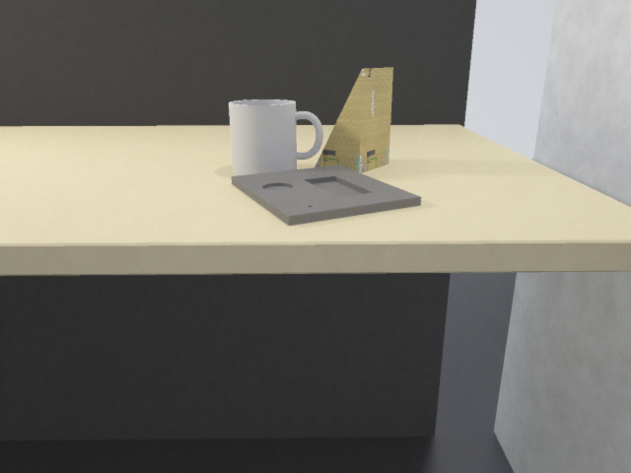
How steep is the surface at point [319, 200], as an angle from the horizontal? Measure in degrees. 0°
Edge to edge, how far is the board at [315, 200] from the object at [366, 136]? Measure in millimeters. 5 mm
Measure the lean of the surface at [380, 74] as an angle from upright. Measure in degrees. 0°
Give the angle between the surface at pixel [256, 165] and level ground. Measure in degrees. 90°
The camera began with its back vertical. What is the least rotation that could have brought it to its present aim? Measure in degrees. 20°
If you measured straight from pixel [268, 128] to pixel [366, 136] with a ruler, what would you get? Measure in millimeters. 131 mm
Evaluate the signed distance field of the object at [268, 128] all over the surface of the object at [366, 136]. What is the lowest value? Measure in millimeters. 17 mm
